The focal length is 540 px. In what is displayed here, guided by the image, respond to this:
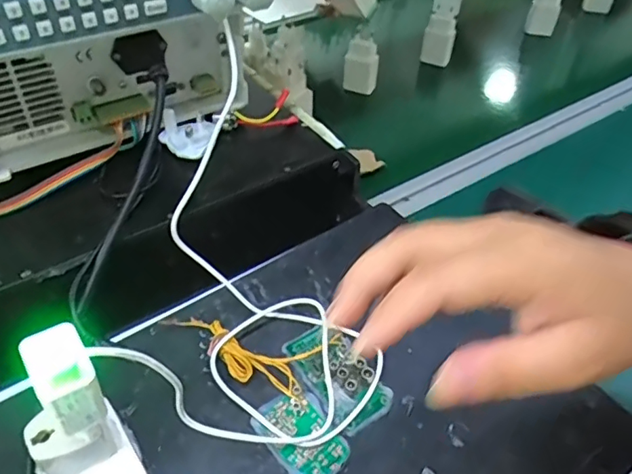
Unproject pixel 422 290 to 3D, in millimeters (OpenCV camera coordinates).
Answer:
(38, 19, 193)

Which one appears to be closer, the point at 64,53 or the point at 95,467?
the point at 95,467

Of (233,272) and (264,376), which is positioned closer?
(264,376)

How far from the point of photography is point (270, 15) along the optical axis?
106.7 centimetres

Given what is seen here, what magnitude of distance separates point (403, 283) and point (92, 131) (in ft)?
1.039

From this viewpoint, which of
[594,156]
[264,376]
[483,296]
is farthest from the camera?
[594,156]

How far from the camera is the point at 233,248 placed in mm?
458

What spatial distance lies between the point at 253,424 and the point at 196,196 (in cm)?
16.9

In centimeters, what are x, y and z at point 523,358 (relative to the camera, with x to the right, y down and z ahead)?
(7.3, 4.3, 19.0)

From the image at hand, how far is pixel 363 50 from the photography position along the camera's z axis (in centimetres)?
69.3

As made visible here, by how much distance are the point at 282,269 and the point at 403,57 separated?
864mm

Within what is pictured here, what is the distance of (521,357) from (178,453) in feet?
0.857

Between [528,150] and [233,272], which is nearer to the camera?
[233,272]

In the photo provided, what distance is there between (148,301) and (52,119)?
0.155 m

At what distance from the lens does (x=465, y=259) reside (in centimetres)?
19.5

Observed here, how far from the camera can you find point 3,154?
396mm

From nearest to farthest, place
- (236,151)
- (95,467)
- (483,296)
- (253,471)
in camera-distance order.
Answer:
(483,296)
(95,467)
(253,471)
(236,151)

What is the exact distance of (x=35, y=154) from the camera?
1.350 feet

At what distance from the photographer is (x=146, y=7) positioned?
1.120ft

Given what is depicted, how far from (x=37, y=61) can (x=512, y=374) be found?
361mm

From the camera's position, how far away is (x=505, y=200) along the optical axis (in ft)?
0.902

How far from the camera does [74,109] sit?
405 millimetres

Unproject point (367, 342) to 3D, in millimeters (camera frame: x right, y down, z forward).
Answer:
(19, 39, 199)
